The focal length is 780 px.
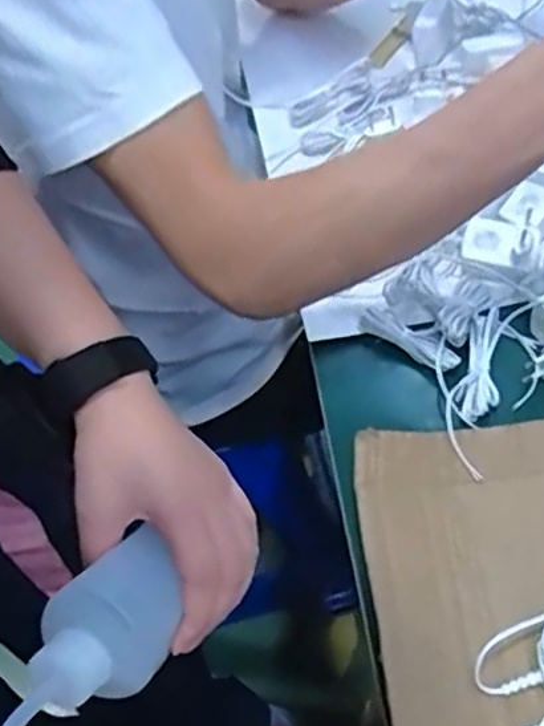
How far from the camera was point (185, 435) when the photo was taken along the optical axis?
1.452ft

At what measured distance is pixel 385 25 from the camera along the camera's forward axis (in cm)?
82.2

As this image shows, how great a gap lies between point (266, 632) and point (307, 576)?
109 mm

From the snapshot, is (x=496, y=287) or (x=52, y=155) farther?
(x=496, y=287)

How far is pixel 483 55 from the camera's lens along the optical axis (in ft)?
2.475

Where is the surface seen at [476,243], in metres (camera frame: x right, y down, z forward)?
(0.163, -0.091, 0.629)

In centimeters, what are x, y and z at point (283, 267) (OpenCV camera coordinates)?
(0.9, -5.5, 50.0)

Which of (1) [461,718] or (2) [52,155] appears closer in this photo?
(1) [461,718]

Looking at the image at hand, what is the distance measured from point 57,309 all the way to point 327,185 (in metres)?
0.167

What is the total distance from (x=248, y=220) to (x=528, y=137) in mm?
169

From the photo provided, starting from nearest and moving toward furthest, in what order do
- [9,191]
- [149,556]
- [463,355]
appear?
[149,556] < [9,191] < [463,355]

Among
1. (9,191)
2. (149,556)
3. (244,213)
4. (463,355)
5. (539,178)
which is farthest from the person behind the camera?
(539,178)

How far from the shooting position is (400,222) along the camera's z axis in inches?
18.16

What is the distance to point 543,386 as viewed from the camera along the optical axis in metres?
0.575

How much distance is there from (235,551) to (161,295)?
0.349 meters

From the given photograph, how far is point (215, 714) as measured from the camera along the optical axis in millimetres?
1040

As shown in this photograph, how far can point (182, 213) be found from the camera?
508 mm

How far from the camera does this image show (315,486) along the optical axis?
3.828 ft

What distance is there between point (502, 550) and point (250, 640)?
29.88 inches

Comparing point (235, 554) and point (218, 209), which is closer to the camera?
point (235, 554)

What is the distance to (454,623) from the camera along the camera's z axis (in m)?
0.478

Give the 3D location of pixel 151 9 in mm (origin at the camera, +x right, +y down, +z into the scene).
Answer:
(-63, -191, 497)

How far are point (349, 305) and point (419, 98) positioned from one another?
0.211m
